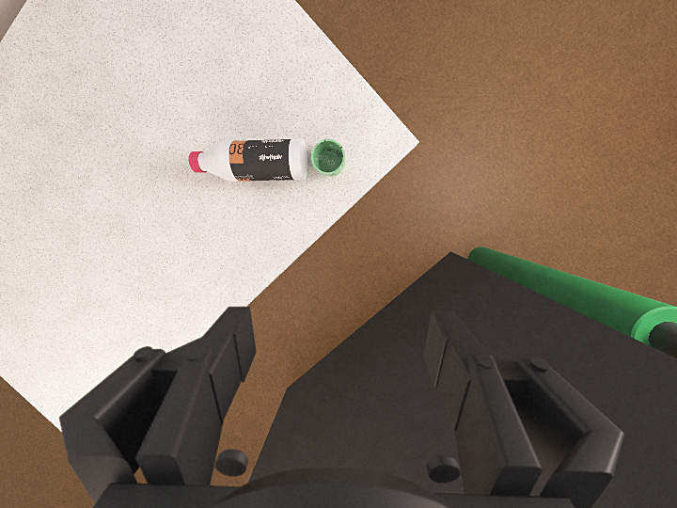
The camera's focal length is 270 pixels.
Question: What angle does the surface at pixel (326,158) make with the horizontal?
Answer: 0°.

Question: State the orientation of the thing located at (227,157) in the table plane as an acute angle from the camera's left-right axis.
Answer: 0°.

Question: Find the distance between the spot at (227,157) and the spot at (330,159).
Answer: 5.8 inches.

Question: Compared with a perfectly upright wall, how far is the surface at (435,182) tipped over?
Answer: 90°.

